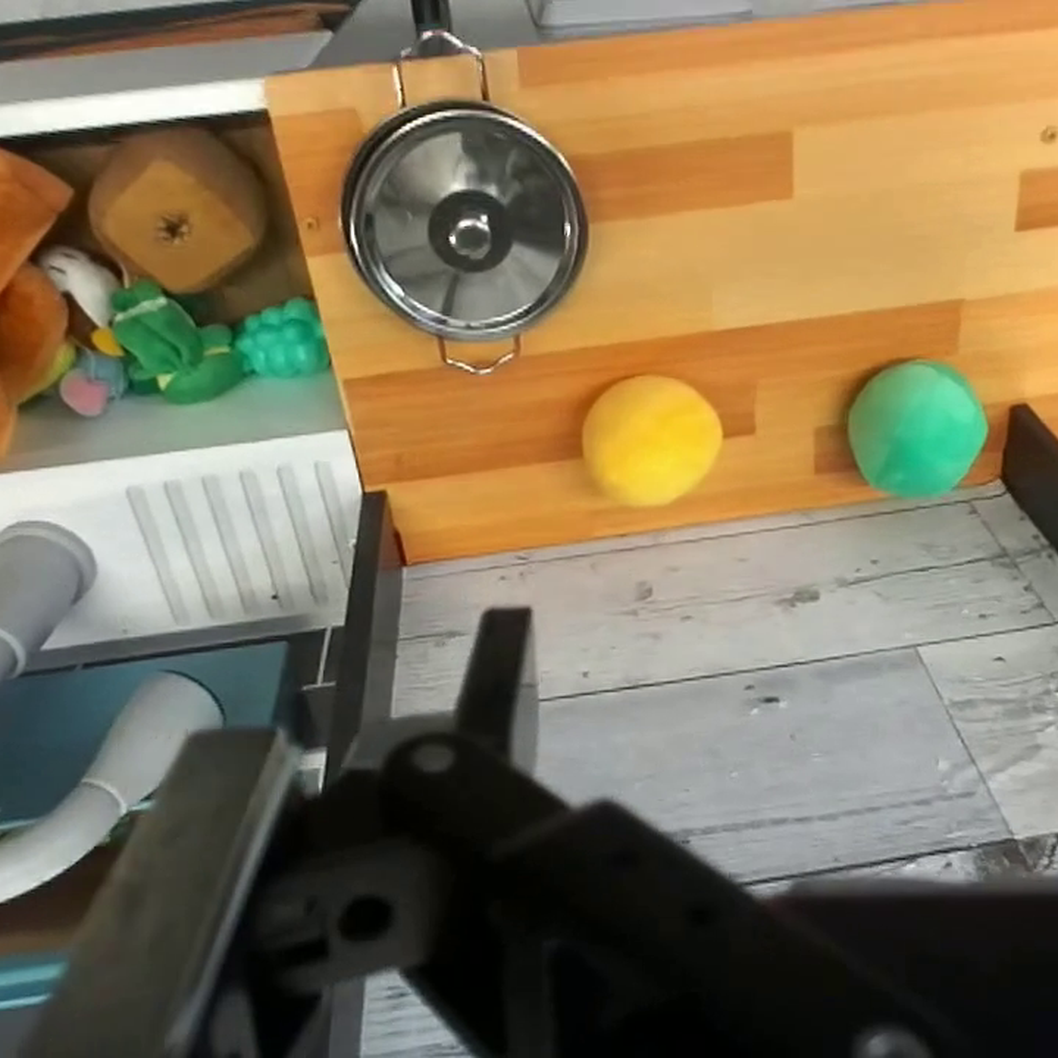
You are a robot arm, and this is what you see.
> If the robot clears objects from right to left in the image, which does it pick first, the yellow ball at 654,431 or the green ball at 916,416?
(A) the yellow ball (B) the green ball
(B) the green ball
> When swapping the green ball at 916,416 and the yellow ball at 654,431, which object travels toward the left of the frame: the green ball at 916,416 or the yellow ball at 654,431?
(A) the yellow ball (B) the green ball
(B) the green ball
